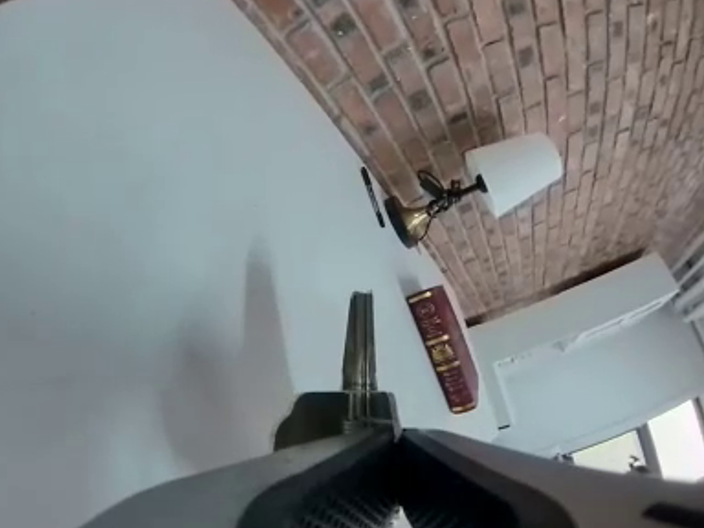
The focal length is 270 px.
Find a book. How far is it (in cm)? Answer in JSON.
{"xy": [442, 349], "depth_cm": 44.4}
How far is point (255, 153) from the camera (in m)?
0.225
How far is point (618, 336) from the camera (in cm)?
207.0
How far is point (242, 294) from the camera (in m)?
0.162
